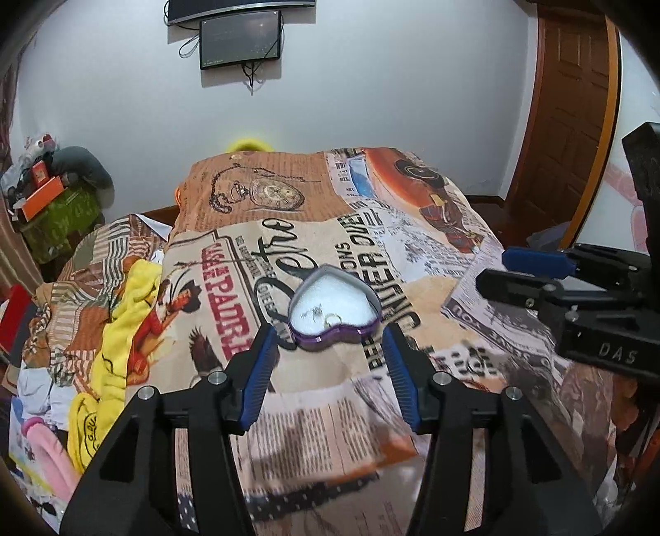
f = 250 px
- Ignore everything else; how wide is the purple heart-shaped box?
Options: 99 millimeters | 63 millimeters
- 99 millimeters
